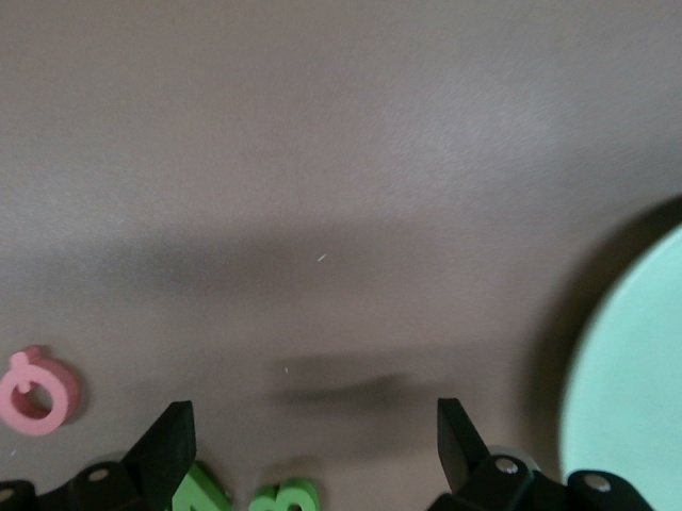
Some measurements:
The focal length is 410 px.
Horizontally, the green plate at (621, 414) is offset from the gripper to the right.
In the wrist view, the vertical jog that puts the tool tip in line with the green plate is 10 mm down.
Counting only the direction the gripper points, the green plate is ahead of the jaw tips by 10 mm.
